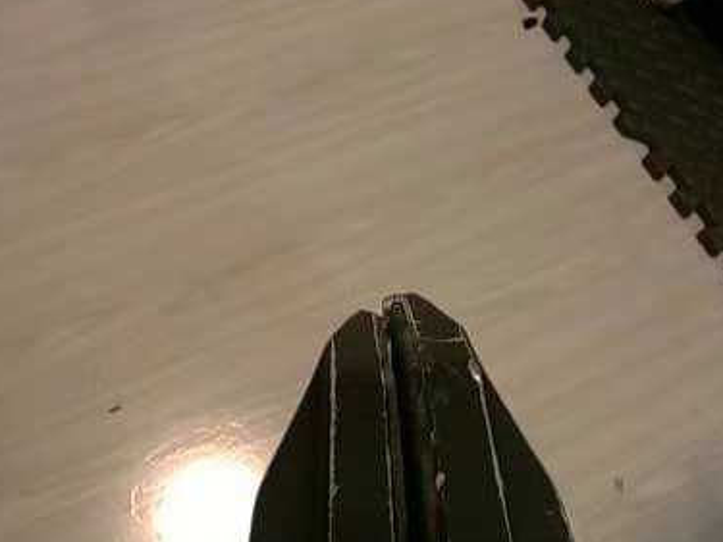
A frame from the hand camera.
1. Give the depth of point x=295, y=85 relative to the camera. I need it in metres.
Maybe 0.919 m.
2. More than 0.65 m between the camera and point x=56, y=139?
Yes.
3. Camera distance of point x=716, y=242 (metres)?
Depth: 0.906 m.
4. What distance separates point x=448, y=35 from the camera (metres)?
About 0.982 m.
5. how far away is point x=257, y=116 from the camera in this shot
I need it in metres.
I'd say 0.896 m.
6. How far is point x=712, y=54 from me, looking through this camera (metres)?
Roughly 1.010 m.
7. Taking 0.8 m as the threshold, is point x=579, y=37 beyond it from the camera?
Yes.
